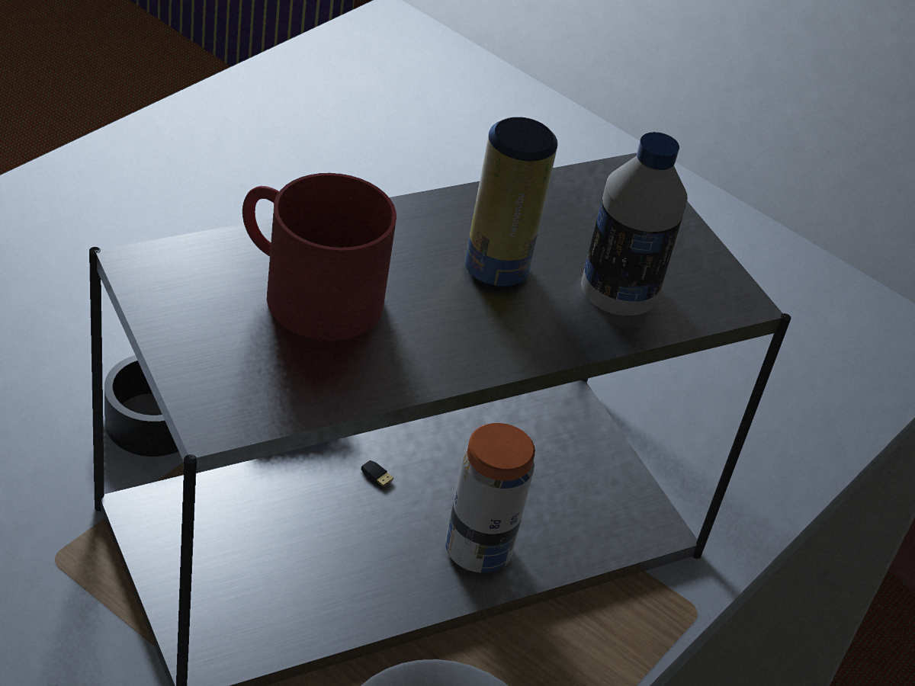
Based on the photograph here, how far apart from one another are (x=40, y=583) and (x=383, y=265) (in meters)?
0.45

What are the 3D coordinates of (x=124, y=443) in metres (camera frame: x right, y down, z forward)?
(-0.311, 0.094, 1.506)

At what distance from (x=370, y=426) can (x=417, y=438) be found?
15.14 inches

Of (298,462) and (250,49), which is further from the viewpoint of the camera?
(250,49)

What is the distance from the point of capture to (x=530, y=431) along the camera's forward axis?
158.2cm

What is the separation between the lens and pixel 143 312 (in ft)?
3.96

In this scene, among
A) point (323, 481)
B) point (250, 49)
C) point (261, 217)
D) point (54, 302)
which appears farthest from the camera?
point (250, 49)

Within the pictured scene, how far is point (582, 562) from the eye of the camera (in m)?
1.47

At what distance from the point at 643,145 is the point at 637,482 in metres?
0.45

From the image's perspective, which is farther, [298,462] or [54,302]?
[54,302]

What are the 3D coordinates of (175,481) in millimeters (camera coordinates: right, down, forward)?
(-258, 126, 1471)

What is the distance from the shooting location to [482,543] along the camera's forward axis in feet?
4.62

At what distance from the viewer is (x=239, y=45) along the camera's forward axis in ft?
11.77

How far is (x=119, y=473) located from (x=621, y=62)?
32.97 inches

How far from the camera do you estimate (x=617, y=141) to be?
1.99m

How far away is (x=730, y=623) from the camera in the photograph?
230.5 cm

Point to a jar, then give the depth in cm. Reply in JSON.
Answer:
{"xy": [490, 497], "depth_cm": 136.7}

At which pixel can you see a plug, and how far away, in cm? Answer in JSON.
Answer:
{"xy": [377, 473], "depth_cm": 150.3}

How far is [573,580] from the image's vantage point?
4.762 ft
